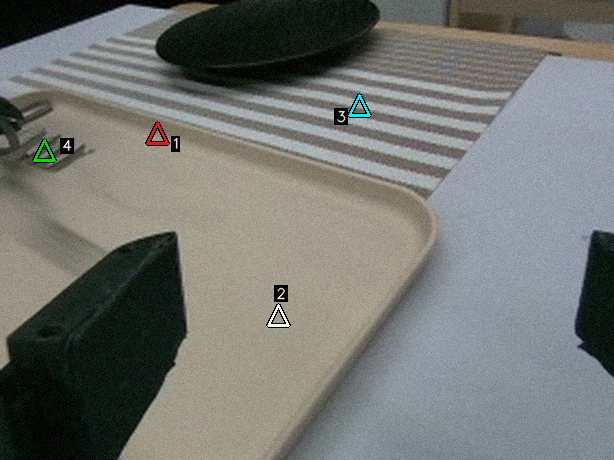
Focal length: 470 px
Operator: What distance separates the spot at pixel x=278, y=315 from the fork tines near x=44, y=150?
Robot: 0.245 metres.
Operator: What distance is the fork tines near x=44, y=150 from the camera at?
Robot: 0.344 metres.
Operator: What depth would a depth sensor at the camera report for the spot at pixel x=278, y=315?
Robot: 0.197 metres.
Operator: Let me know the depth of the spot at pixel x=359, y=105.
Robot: 0.335 metres.
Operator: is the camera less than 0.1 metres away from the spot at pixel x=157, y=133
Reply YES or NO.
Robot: NO.
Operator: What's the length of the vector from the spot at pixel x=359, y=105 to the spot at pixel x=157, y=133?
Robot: 0.143 metres.
